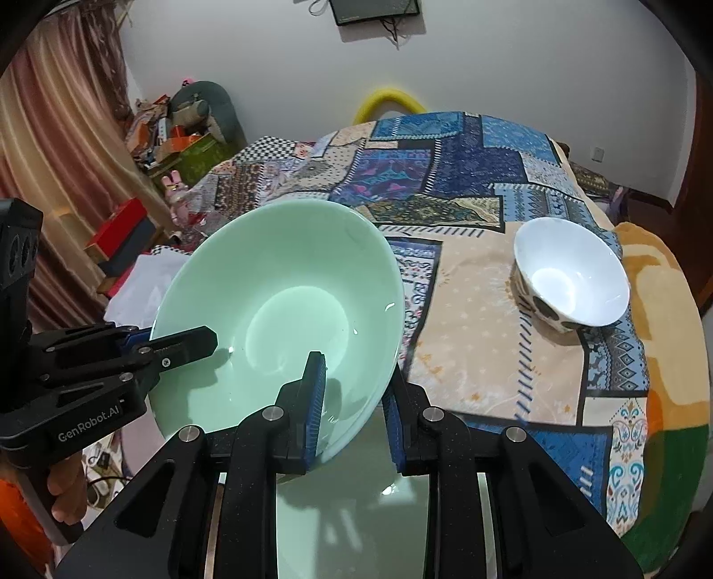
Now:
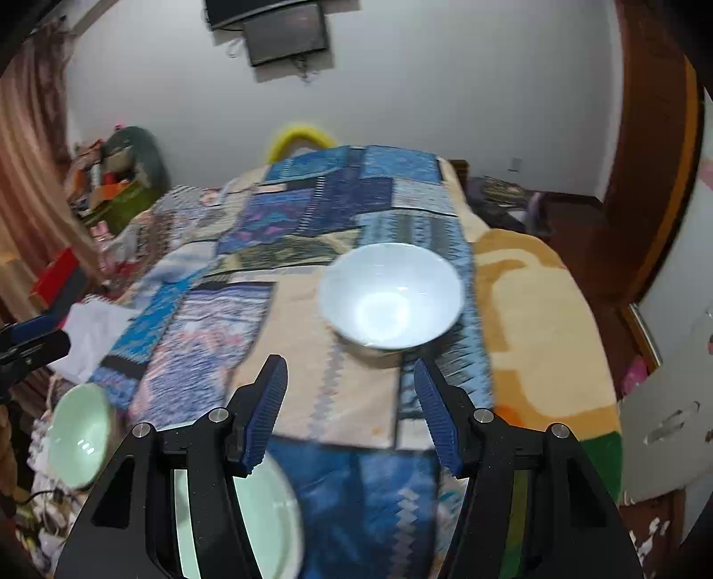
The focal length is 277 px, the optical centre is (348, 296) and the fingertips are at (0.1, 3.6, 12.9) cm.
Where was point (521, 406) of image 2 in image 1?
[661, 391]
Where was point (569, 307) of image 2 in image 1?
[688, 309]
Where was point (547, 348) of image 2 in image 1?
[675, 342]
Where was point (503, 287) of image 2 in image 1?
[644, 280]
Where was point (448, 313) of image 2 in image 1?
[620, 298]
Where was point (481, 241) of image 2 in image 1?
[619, 231]
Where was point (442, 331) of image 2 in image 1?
[621, 315]
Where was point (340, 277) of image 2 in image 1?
[524, 246]
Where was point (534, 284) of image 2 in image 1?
[666, 283]
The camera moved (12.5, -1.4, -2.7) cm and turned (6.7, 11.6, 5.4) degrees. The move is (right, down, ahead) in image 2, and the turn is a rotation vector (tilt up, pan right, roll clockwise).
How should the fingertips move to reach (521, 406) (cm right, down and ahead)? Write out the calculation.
Same point in image 1: (661, 391)
Lens distortion: too large to triangulate
Depth ~ 18.3 cm
Right of the camera ~ 14.3 cm
Down from the camera ~ 9.2 cm
From the fingertips = (right, down, depth) - fingertips = (14.3, 9.2, 18.3) - (0.1, 3.6, 12.9) = (14.2, 5.6, 5.4) cm
Between the fingers? no
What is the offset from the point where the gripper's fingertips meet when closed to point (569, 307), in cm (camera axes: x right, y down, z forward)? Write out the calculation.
Same point in image 1: (688, 309)
Lens distortion: too large to triangulate
Depth ~ 21.7 cm
Right of the camera ~ 22.8 cm
Down from the camera ~ 1.2 cm
From the fingertips = (right, down, depth) - fingertips = (22.8, 1.2, 21.7) - (0.1, 3.6, 12.9) = (22.7, -2.4, 8.8) cm
Between the fingers? no
